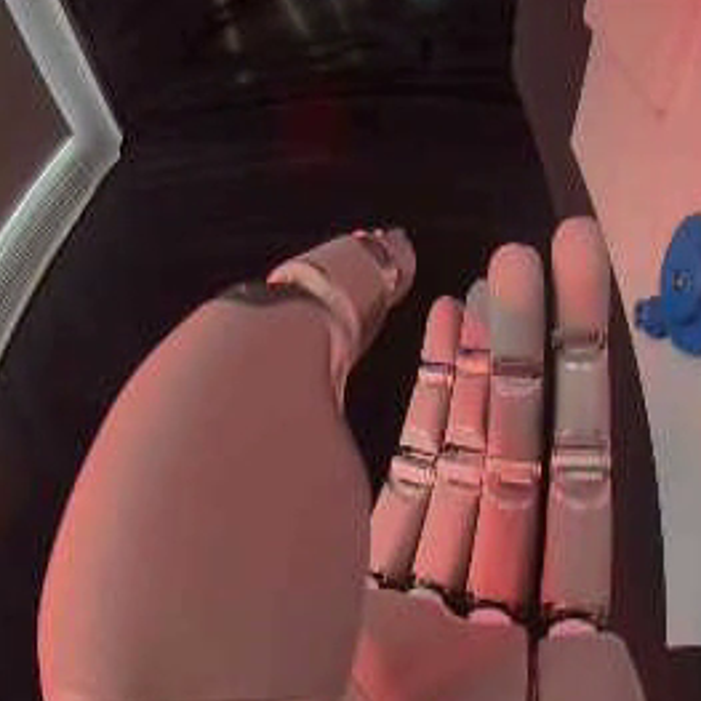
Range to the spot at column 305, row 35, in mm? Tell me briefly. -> It's about 1154 millimeters away.
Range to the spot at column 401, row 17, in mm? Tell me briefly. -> It's about 1070 millimeters away.
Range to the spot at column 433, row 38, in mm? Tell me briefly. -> It's about 1099 millimeters away.
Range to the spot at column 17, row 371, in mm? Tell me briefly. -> It's about 842 millimeters away.
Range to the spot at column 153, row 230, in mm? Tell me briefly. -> It's about 1034 millimeters away.
